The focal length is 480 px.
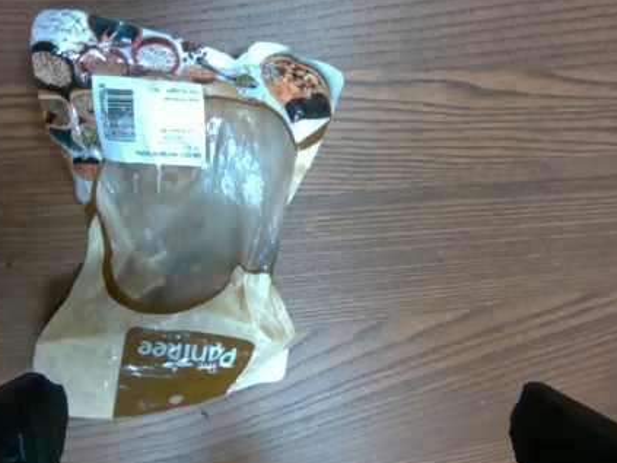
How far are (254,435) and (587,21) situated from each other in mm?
360

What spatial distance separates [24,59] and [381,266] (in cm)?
24.2

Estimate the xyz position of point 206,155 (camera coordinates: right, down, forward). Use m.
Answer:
(-0.049, -0.036, 0.224)

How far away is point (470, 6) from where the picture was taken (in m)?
0.296

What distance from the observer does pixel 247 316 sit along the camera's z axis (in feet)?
0.838

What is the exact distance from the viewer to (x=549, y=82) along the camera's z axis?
324 millimetres

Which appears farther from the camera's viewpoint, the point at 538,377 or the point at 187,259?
the point at 538,377

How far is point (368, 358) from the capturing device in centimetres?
33.9

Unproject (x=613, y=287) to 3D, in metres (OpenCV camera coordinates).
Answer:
(0.241, 0.044, 0.384)

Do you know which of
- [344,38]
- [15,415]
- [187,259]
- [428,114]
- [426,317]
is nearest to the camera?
[15,415]

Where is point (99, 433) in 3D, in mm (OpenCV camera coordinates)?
(-136, 131, 299)

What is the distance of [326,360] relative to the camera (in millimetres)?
330

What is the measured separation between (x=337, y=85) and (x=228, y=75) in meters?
0.061

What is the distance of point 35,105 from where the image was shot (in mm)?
244

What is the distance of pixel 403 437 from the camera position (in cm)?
36.7

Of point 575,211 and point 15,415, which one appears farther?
point 575,211

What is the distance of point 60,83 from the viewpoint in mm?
204

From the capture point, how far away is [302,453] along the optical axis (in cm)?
34.6

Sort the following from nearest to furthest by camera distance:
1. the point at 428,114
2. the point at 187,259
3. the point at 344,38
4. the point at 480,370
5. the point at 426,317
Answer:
the point at 187,259
the point at 344,38
the point at 428,114
the point at 426,317
the point at 480,370

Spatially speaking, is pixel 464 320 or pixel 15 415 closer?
pixel 15 415

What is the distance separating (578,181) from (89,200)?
328mm

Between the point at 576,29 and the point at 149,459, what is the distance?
0.405 meters

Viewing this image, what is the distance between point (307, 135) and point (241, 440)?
0.217 metres
